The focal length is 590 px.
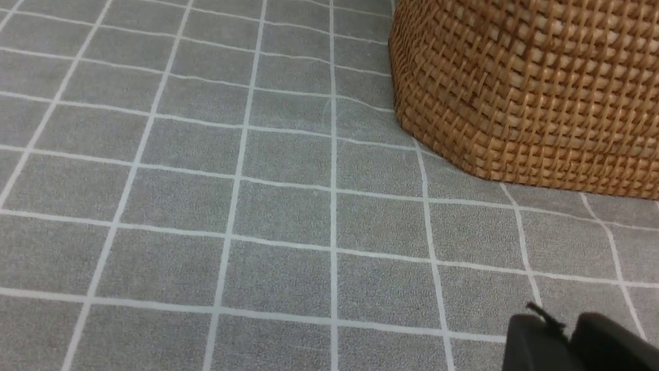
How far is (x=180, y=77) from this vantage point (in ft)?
1.107

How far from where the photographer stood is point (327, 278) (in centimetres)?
25.4

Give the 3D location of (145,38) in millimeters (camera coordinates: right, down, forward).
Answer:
(-110, -88, 357)

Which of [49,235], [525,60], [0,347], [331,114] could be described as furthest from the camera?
[331,114]

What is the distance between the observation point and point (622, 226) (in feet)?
1.064

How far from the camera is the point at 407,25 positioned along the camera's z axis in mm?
355

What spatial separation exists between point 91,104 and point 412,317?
19.4 cm

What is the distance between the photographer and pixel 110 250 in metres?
0.241

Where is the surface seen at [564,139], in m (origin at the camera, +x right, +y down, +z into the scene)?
(0.122, -0.024, 0.307)

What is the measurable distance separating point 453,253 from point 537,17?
114 mm

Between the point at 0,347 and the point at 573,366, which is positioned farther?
the point at 0,347

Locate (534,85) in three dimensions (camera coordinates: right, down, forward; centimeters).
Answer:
(9.8, -4.8, 28.4)

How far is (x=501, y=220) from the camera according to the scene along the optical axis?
0.306 meters

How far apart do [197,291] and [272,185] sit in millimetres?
73

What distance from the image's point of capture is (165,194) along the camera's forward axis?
0.270 meters

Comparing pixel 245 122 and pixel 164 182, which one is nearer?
pixel 164 182

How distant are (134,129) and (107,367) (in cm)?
13.2

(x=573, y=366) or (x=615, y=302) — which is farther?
(x=615, y=302)

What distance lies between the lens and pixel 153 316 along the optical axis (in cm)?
22.3

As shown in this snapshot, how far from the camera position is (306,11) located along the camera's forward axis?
1.393 feet

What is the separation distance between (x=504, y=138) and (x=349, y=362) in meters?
0.149

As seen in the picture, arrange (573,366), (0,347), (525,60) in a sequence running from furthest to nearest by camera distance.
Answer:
(525,60)
(0,347)
(573,366)

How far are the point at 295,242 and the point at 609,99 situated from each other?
0.169 metres
